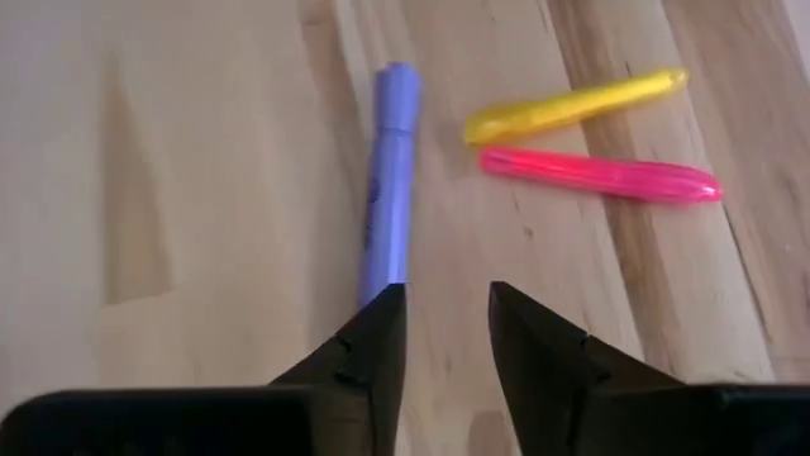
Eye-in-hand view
1. how far should the hand go to the side and up or down to be in front of the yellow marker located at (x=504, y=122)
right 2.5 cm; up 3.8 cm
2. Is the purple marker located at (x=398, y=89) less than 5 cm from the gripper's fingertips? Answer yes or no.
no
3. If I want the jaws centered on the pink marker located at (x=660, y=183) vertically in the wrist view, how far up or down do I go?
up 1.7 cm
4. Should you shift left or right to be lined up with the pink marker located at (x=660, y=183)?
right
5. Compute the distance along the gripper's forward axis from the finger tips to the pink marker located at (x=660, y=183).
5.5 cm
6. Along the direction of approach, how far does the yellow marker located at (x=504, y=122) lie ahead of the tips?
6.7 cm
